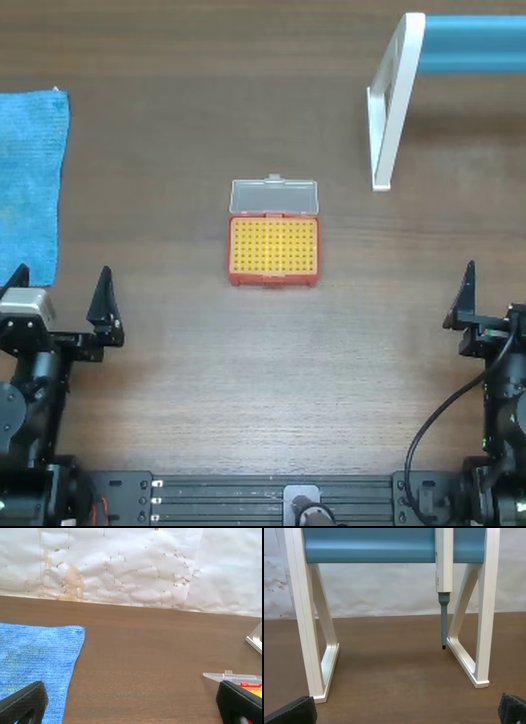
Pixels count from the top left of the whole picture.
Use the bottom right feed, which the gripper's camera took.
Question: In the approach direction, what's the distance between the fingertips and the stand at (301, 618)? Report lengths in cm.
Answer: That'd be 18.0 cm.

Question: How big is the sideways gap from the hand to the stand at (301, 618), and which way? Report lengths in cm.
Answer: Should be 15.2 cm left.

